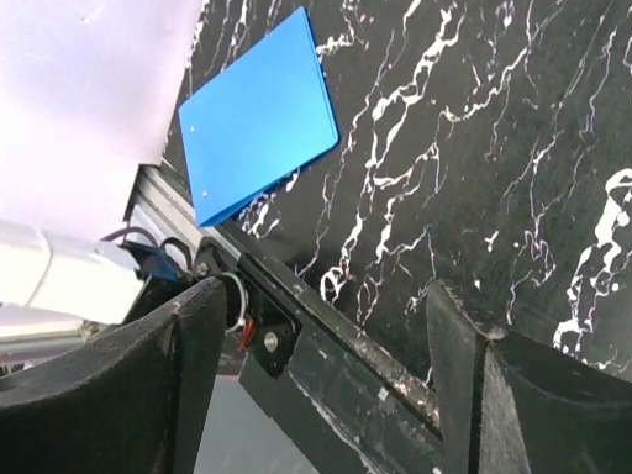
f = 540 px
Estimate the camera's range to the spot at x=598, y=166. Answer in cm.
Looking through the camera, the spot at x=598, y=166 is about 33.7 cm away.
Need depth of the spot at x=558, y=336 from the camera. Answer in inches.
The spot at x=558, y=336 lies at roughly 13.9 in from the camera.
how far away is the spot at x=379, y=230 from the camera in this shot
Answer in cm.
Along the camera's viewing axis, the spot at x=379, y=230 is 47.0 cm out.
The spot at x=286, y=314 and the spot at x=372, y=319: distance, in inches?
The vector from the spot at x=286, y=314 to the spot at x=372, y=319 has a length of 4.4 in.
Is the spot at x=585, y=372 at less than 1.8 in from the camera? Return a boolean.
false
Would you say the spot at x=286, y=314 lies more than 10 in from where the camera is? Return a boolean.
true
